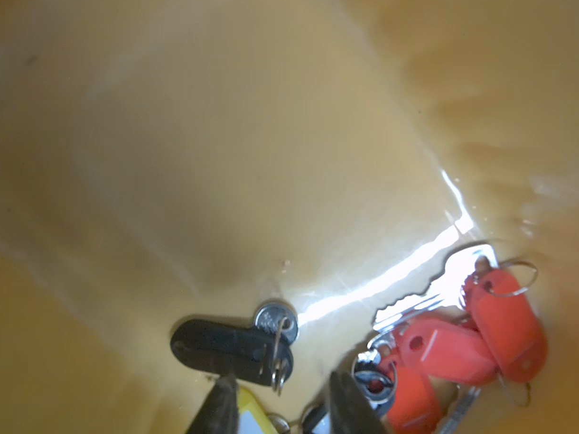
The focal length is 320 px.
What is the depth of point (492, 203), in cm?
11.8
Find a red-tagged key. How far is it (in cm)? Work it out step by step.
Pixel: (509, 326)
Edge pixels: (482, 339), (532, 311)
Apparent size = sqrt((532 - 482)^2 + (339 - 311)^2) = 57 px
Physical size: about 2.3 cm
Depth = focal length * physical size / apparent size = 320 * 2.3 / 57 = 12.9 cm
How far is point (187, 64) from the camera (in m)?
0.104
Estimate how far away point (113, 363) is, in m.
0.120
